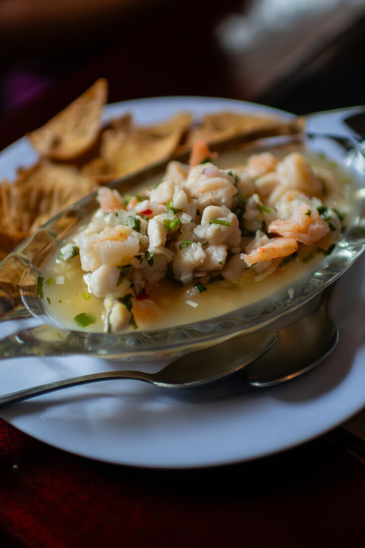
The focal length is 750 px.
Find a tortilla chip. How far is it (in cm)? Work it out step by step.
Location: (227, 126)
Opposite edges: (189, 133), (277, 119)
Size in the image = √((277 - 189)² + (133 - 119)²) = 89 px
Actual size ≈ 5.9 cm
Distance = focal length · actual size / size in the image = 750 · 5.9 / 89 = 49.7 cm
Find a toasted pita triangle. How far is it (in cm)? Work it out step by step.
Location: (72, 126)
Opposite edges: (43, 155), (107, 82)
Size in the image = √((107 - 43)² + (155 - 82)²) = 97 px
Actual size ≈ 6.6 cm
Distance = focal length · actual size / size in the image = 750 · 6.6 / 97 = 51.0 cm
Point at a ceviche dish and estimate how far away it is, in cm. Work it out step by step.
Location: (198, 240)
Opposite edges: (43, 297), (349, 184)
Size in the image = √((349 - 43)² + (297 - 184)²) = 326 px
Actual size ≈ 16.4 cm
Distance = focal length · actual size / size in the image = 750 · 16.4 / 326 = 37.7 cm
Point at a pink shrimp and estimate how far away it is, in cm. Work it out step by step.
Location: (302, 225)
Opposite edges: (268, 226), (327, 224)
Size in the image = √((327 - 268)² + (226 - 224)²) = 59 px
Actual size ≈ 3.0 cm
Distance = focal length · actual size / size in the image = 750 · 3.0 / 59 = 38.1 cm
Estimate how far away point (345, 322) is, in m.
0.37
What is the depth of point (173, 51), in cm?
61.7
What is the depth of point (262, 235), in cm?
38.4
